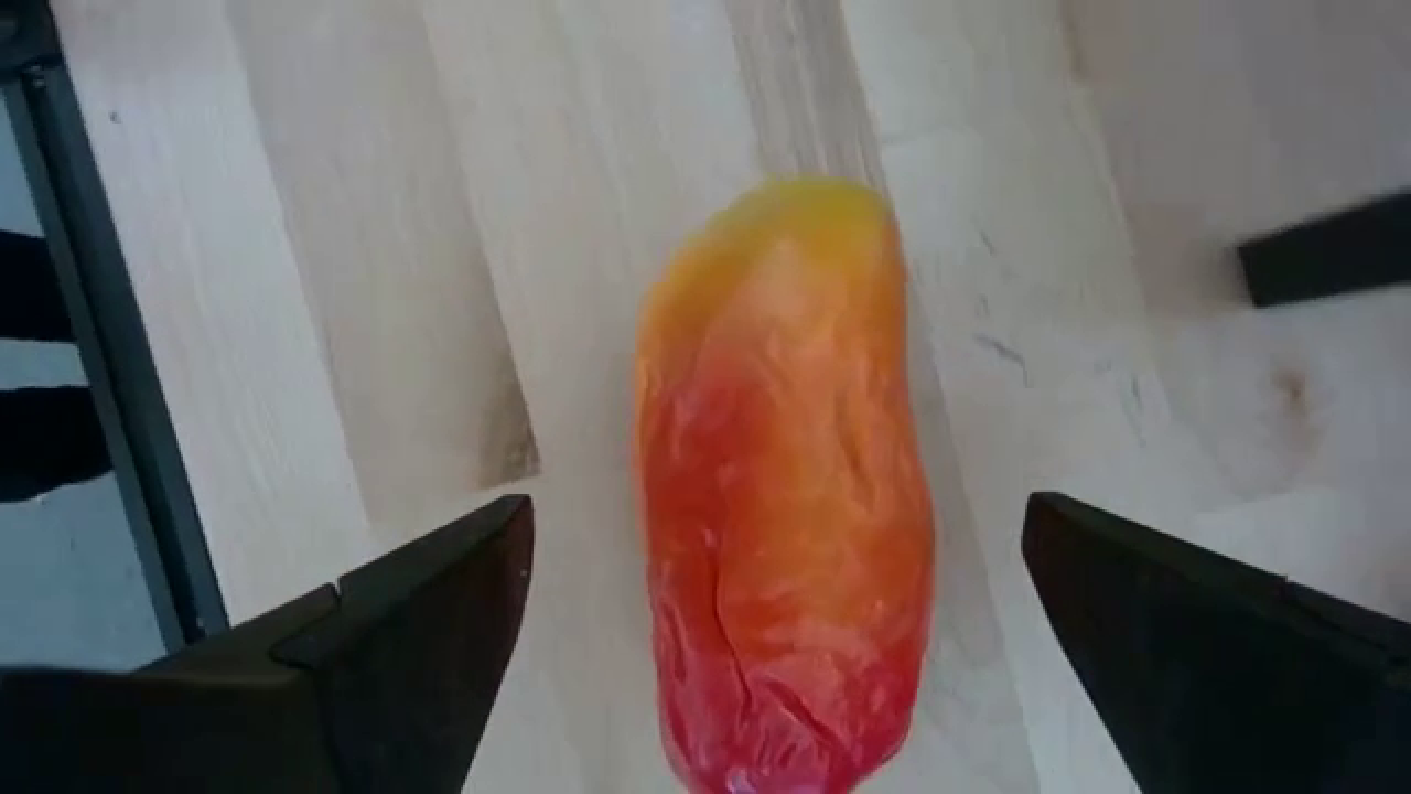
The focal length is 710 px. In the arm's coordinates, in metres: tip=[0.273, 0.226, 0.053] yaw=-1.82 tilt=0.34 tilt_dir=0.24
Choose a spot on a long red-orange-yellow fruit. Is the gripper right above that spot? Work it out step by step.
Long red-orange-yellow fruit: pixel (785, 503)
Spot straight below the gripper: (779, 516)
Offset right in the picture ≈ 0.000 m
Offset up in the picture ≈ 0.002 m
Picture right, in the arm's axes = (cos(yaw), sin(yaw)) = (cos(-1.82), sin(-1.82)) = (-0.247, -0.969)
Picture up, in the arm's axes = (-sin(yaw), cos(yaw)) = (0.969, -0.247)
Move = offset right × picture right + offset up × picture up = 0.000 × (-0.247, -0.969) + 0.002 × (0.969, -0.247) = (0.002, 0.000) m
Goal = tip + move = (0.273, 0.226) + (0.002, 0.000) = (0.275, 0.226) m
Distance to move = √(0.002² + 0.000²) = 0.002 m
Lined up (within 0.02 m)? 0.002 < 0.02, so yes
